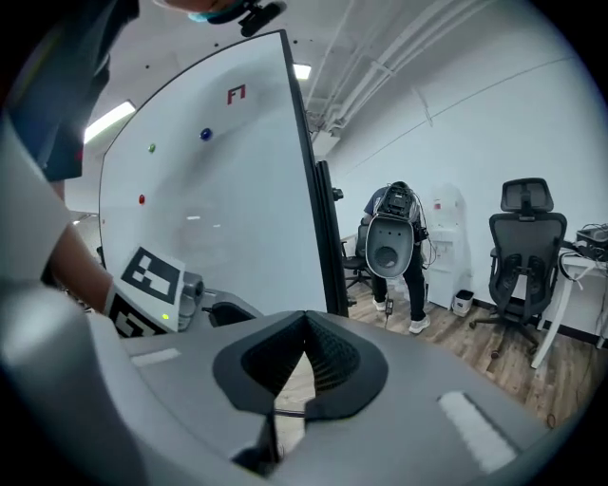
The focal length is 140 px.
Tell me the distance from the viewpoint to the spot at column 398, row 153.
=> Its depth is about 179cm.
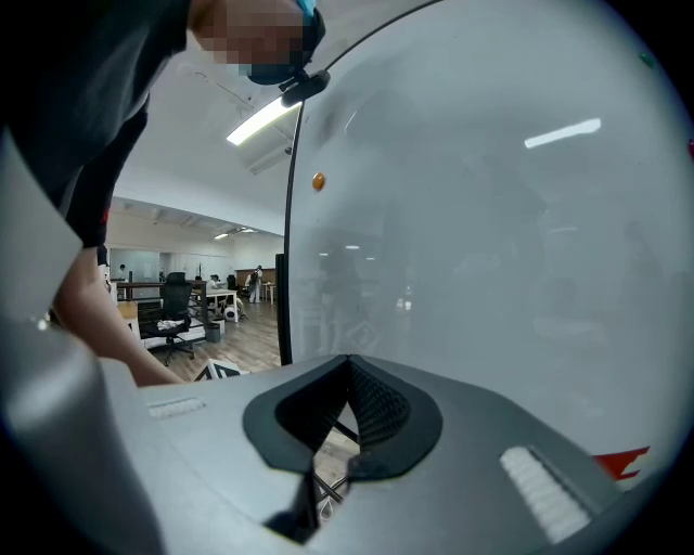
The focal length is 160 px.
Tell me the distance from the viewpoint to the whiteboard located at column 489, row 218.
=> Its depth is about 11cm.
